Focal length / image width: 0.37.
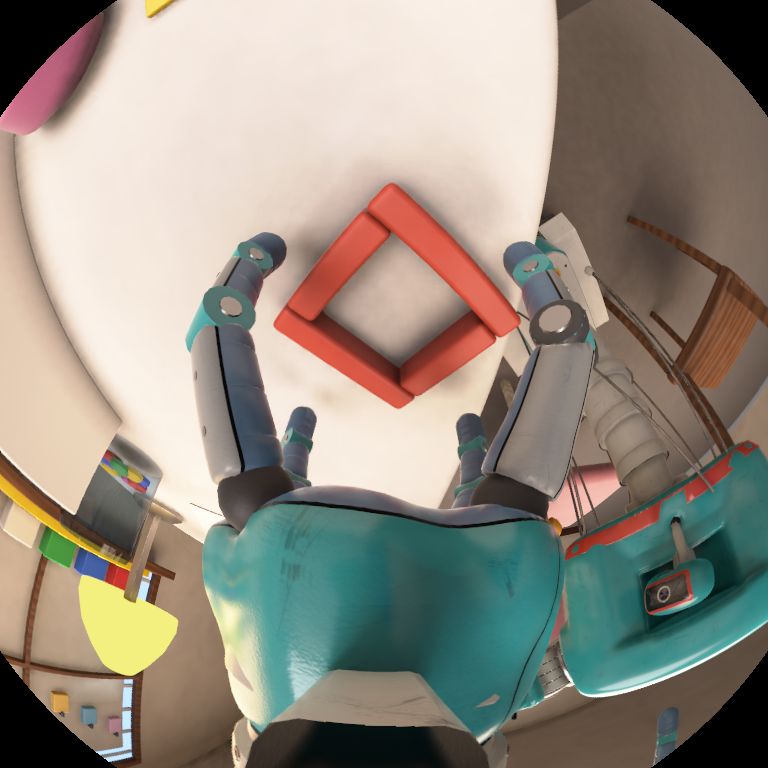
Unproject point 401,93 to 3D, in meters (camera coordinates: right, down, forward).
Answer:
(0.007, -0.111, 0.067)

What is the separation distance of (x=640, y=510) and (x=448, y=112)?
0.53 meters

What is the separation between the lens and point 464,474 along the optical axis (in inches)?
4.92

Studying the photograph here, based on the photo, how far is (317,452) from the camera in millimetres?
229

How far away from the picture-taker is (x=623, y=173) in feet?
1.71

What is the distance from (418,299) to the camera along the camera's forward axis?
132mm

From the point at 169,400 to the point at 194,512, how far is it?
37.6 centimetres

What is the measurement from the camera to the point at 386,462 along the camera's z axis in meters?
0.23

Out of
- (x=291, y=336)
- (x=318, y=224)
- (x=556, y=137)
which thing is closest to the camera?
(x=318, y=224)

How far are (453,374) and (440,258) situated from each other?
0.261 ft

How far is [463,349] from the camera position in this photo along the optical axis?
5.10 inches

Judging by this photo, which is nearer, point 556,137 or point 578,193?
point 556,137

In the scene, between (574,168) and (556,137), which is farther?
(574,168)

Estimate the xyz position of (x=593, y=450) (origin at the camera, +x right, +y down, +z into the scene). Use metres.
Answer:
(1.531, 0.486, 1.626)

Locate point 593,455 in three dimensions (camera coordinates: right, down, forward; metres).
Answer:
(1.583, 0.540, 1.674)

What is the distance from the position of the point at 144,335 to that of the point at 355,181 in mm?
175

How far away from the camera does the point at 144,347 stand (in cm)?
15.6

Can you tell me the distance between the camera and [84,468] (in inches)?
6.40

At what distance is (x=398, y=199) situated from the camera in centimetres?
8.5

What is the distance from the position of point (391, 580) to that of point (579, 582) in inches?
18.84

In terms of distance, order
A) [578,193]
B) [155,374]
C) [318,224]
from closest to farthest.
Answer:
[318,224]
[155,374]
[578,193]

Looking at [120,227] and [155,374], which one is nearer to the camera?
[120,227]

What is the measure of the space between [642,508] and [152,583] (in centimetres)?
197.7
